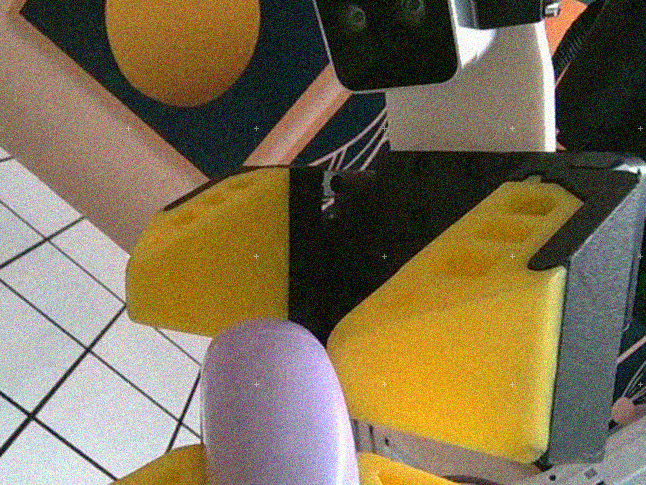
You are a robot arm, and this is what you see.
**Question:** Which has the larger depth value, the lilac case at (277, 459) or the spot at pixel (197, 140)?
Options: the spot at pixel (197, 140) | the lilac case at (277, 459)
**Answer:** the spot at pixel (197, 140)

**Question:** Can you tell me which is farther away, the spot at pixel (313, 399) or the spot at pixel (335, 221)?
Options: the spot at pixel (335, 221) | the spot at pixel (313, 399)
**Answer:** the spot at pixel (335, 221)

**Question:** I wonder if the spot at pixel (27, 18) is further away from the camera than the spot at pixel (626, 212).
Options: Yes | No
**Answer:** Yes

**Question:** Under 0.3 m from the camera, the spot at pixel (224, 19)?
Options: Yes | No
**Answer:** No

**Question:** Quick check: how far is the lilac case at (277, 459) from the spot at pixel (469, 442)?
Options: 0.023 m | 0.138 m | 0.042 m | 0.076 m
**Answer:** 0.042 m

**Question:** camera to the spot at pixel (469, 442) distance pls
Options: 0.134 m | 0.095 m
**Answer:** 0.095 m

